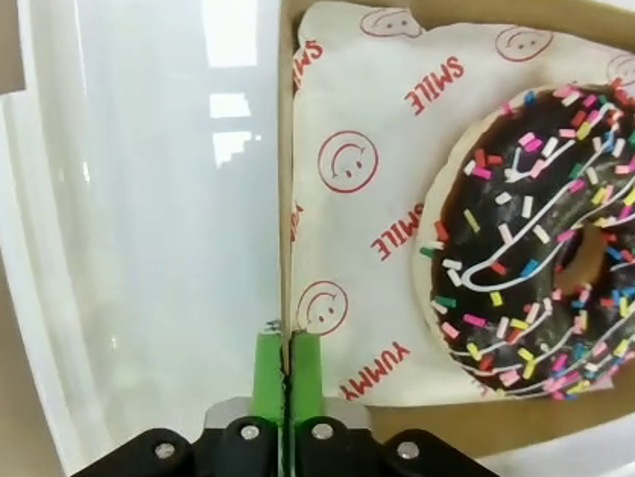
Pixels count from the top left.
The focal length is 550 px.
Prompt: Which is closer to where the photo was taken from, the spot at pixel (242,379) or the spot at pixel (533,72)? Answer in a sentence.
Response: The spot at pixel (533,72) is nearer.

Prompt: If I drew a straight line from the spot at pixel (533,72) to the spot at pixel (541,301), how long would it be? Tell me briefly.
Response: ~0.067 m

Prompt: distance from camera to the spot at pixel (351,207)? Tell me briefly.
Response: Around 0.163 m.

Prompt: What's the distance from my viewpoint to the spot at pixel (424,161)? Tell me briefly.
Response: Roughly 0.159 m.

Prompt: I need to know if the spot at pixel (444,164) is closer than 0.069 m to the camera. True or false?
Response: false

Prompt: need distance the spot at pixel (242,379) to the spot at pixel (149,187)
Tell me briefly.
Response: Roughly 0.070 m in a straight line.

